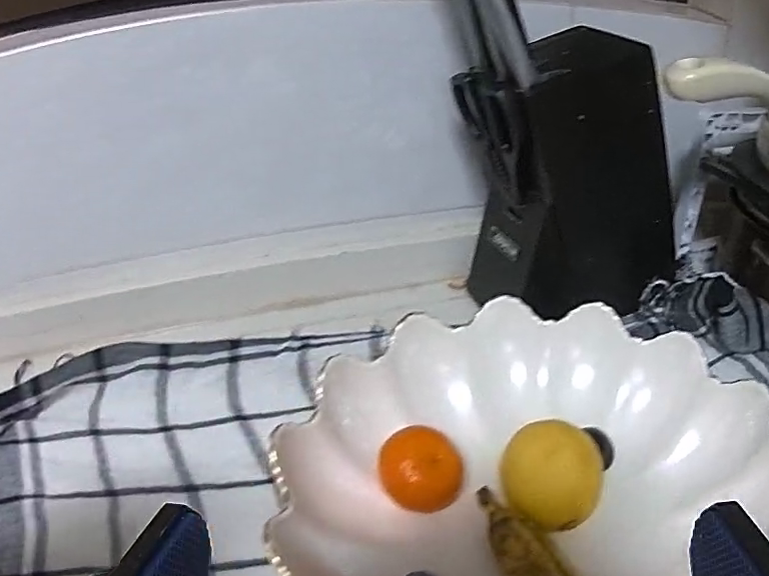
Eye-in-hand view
If you moved straight from the lens to each object at the same pace, which trip, to the black knife block at pixel <593, 233> or the banana, would be quicker?
A) the black knife block
B) the banana

B) the banana

In image coordinates where y increases downward, which object has the smaller y value: the banana or the black knife block at pixel <593, 233>?
A) the banana
B) the black knife block

B) the black knife block

Sweeping upward from the bottom border of the picture, would the black knife block at pixel <593, 233> be reached after the banana?
A) no
B) yes

B) yes

